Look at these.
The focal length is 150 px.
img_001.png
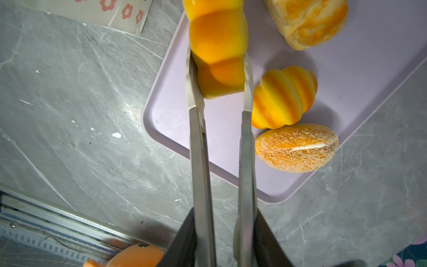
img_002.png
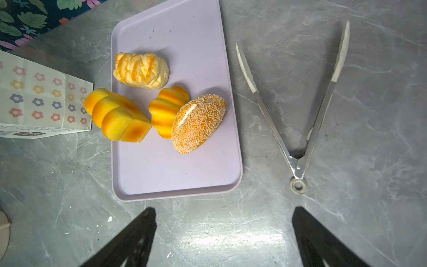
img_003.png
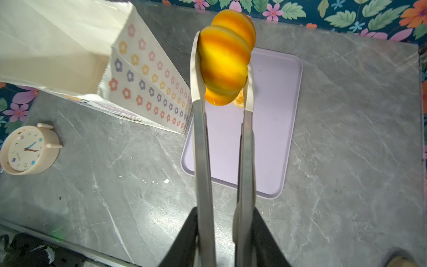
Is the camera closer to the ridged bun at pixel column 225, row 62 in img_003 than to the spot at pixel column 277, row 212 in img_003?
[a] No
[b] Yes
[b]
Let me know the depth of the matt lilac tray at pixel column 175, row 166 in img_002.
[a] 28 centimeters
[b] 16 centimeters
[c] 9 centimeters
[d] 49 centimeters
[a]
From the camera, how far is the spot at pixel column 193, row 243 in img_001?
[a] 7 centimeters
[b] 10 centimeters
[a]
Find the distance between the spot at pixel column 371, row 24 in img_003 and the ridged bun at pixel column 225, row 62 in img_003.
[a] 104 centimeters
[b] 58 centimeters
[b]
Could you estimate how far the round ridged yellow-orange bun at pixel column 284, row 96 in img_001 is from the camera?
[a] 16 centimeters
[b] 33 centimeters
[a]
